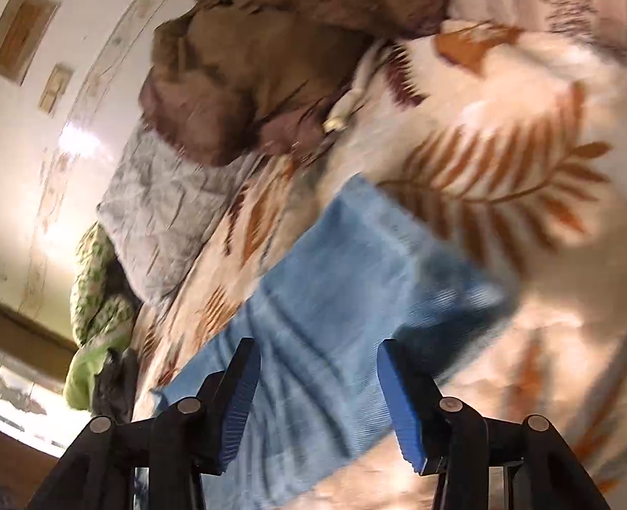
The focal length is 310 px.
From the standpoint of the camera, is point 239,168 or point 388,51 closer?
point 388,51

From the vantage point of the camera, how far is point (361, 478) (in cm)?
13.8

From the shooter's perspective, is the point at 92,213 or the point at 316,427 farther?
the point at 92,213

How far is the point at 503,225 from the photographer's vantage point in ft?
0.48

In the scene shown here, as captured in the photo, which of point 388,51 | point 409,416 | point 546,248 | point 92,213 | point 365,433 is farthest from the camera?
point 92,213

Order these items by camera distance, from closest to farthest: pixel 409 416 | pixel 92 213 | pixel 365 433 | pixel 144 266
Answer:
pixel 409 416
pixel 365 433
pixel 144 266
pixel 92 213

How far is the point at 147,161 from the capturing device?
59.7 centimetres

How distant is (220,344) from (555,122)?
304 mm

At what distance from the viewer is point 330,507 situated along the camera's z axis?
14.1 centimetres

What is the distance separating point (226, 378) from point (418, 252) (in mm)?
112

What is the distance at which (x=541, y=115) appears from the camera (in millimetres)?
135

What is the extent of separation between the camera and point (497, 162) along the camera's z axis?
162 millimetres

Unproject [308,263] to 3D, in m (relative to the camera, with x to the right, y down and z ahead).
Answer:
(-0.003, 0.006, 0.227)

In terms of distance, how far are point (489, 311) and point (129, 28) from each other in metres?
1.11

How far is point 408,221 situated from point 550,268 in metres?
0.08

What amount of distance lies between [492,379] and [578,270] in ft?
0.21

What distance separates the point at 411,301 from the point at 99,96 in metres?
1.10

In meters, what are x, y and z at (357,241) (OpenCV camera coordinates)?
(0.028, -0.009, 0.198)

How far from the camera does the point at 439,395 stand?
0.08 meters

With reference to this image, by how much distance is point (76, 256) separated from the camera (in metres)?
0.89

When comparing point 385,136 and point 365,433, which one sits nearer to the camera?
point 365,433

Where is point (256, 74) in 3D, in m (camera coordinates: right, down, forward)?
(-0.071, -0.227, 0.342)

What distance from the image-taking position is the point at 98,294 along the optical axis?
75.9cm
